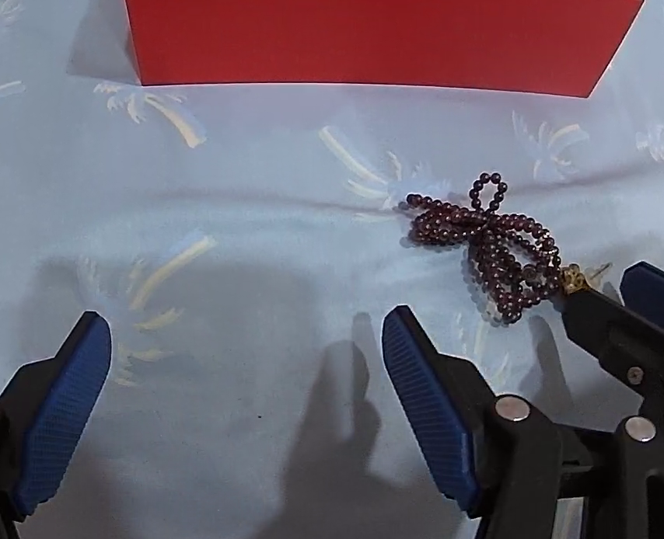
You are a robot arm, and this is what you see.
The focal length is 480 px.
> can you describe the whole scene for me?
a bunch of dark reddish-brown beads lies on a pale blue patterned cloth, with part of a big red box-like object at the top. black gripper fingers with blue pads reach in from the bottom, and another black gripper at the right is at the gold-coloured end of the beads.
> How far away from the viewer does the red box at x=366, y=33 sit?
around 6.7 in
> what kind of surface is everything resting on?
it's a light blue cloth with a pale palm tree pattern.
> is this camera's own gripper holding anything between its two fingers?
no, its two blue-padded fingers are open with nothing between them.
